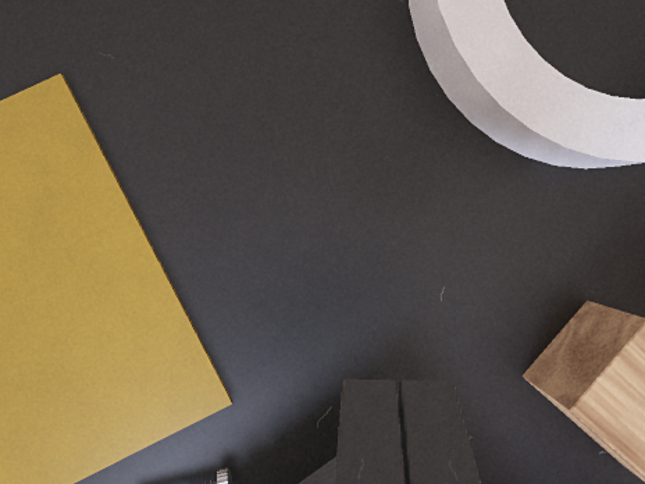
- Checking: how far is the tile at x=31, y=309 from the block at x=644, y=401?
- approx. 16 centimetres
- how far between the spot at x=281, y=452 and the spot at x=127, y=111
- approx. 10 centimetres
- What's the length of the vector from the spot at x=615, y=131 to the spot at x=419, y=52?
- approx. 6 centimetres
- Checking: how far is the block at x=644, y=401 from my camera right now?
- approx. 14 centimetres
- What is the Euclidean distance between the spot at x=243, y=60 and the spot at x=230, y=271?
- approx. 6 centimetres
